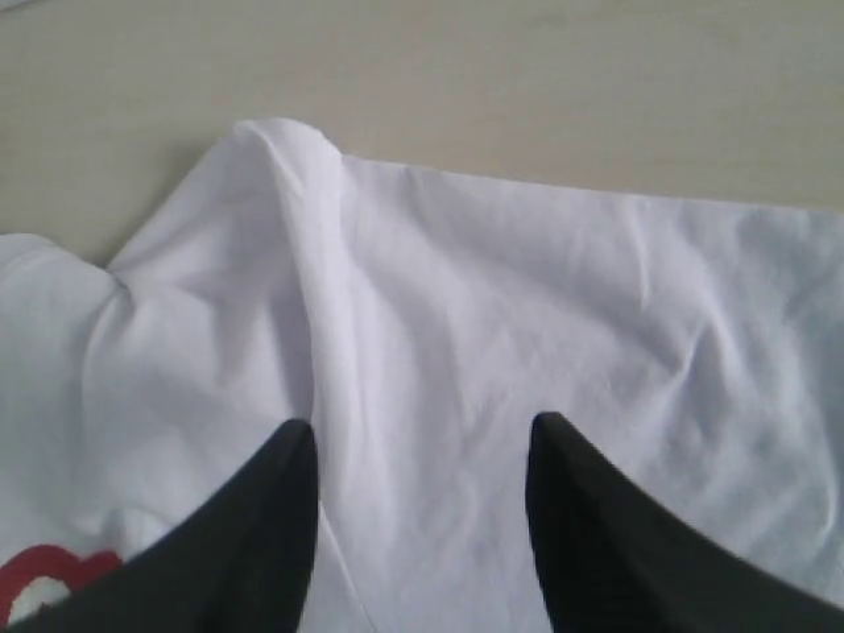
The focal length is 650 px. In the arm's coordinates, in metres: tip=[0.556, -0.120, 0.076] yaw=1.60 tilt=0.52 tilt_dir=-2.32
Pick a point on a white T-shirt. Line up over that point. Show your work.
White T-shirt: at (409, 309)
Going straight down, the gripper lands at: (514, 395)
Offset right in the picture: about -0.035 m
Offset up in the picture: about 0.025 m
Picture right, in the arm's axes = (cos(yaw), sin(yaw)) = (cos(1.60), sin(1.60)) = (-0.029, 1.000)
Picture up, in the arm's axes = (-sin(yaw), cos(yaw)) = (-1.000, -0.029)
Move = offset right * picture right + offset up * picture up = -0.035 * (-0.029, 1.000) + 0.025 * (-1.000, -0.029) = (-0.024, -0.036) m
Target = tip + move = (0.556, -0.120) + (-0.024, -0.036) = (0.532, -0.156) m
Distance to move = sqrt((-0.024)^2 + (-0.036)^2) = 0.043 m
Lined up to begin with (within 0.02 m)? 0.043 >= 0.02, so no
